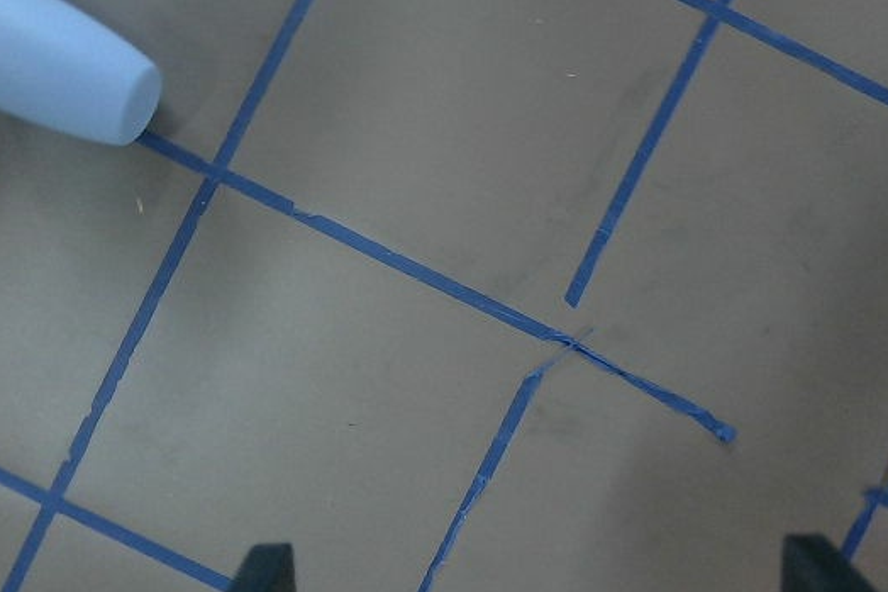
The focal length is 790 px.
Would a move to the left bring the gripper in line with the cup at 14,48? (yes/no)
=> yes
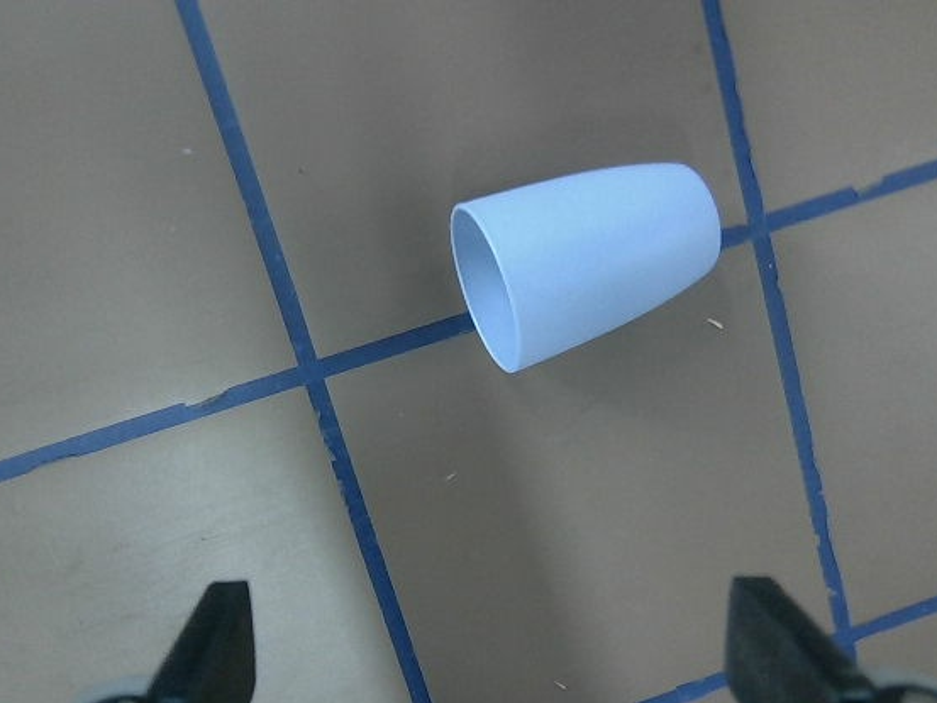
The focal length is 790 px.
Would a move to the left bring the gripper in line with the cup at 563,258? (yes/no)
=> no
